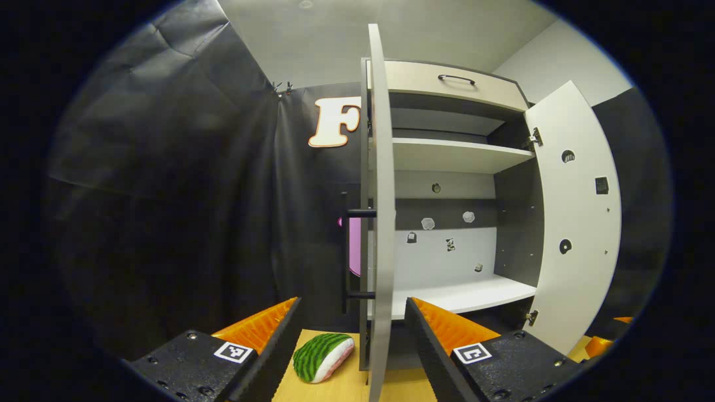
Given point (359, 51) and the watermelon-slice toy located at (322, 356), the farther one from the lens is point (359, 51).
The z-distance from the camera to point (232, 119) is 546 mm.
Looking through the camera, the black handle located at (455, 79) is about 451 mm away.
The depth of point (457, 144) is 437 mm.
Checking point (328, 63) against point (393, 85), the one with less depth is point (393, 85).
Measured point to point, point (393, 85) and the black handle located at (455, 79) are 192 mm apart.
